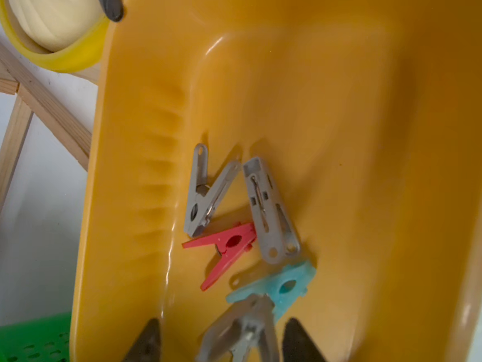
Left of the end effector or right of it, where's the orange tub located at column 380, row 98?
right

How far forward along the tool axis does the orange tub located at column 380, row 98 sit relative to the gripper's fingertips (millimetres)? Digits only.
79

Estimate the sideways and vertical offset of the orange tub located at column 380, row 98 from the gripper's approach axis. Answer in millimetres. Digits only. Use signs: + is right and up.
(80, 56)

